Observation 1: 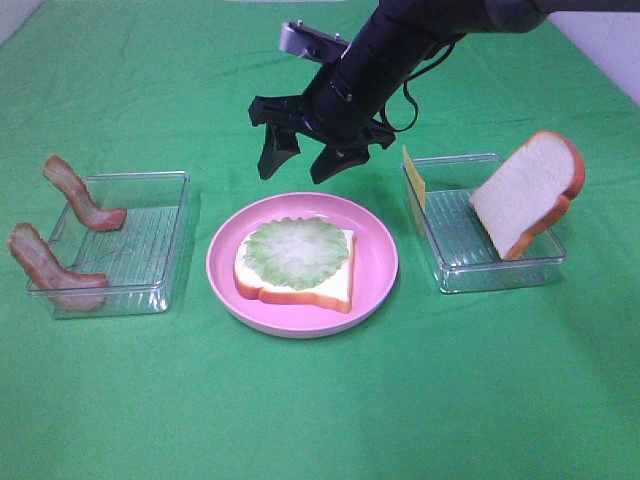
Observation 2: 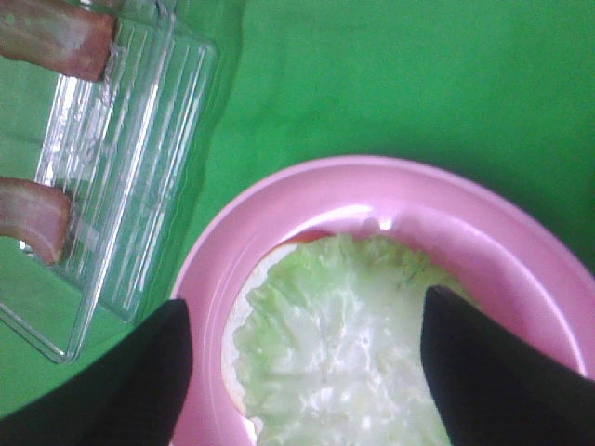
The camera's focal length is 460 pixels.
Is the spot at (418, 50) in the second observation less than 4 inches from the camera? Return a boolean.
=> False
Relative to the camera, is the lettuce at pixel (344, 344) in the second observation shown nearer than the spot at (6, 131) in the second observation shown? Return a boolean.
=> True
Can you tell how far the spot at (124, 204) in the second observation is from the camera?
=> About 11.5 inches
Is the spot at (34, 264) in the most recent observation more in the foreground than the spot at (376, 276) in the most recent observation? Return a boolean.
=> False
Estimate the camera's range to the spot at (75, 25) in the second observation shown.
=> About 11.3 inches
